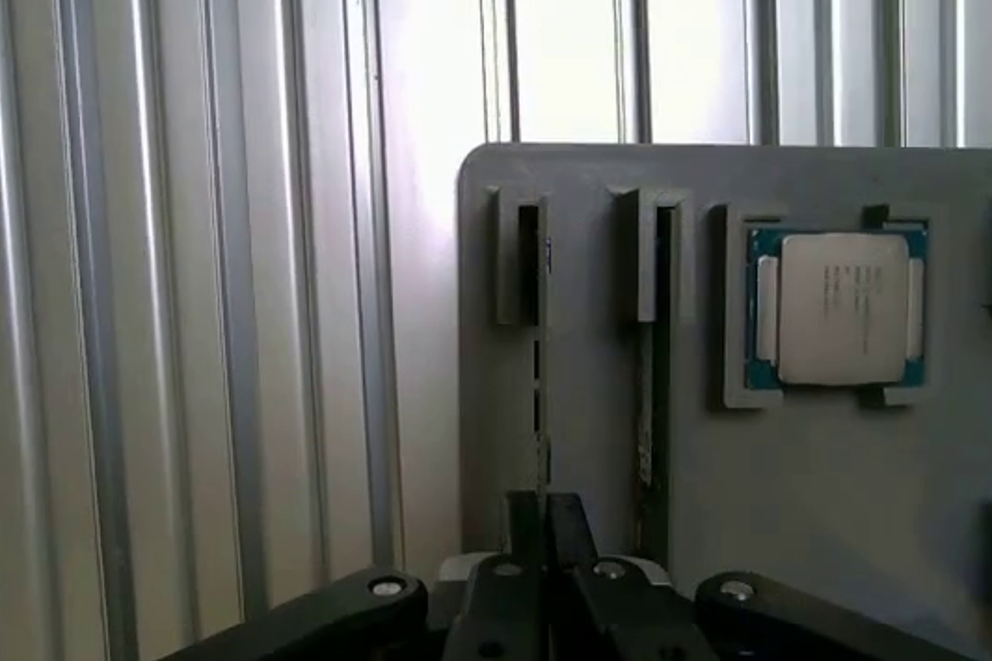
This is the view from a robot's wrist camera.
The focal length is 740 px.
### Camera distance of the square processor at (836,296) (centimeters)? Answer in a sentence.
The square processor at (836,296) is at a depth of 20.0 centimeters.

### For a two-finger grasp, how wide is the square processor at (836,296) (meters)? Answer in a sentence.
To fit around the square processor at (836,296), the fingers should spread 0.049 meters.

